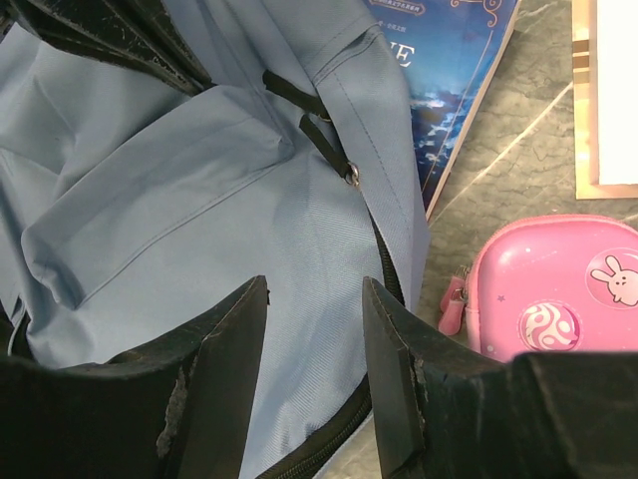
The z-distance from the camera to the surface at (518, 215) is twenty-five centimetres.
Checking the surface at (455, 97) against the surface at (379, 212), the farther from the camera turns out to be the surface at (455, 97).
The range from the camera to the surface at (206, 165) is twenty-five centimetres.
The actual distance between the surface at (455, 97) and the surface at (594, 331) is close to fifteen centimetres.
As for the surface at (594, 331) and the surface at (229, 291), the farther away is the surface at (229, 291).
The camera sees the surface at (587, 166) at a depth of twenty-four centimetres.
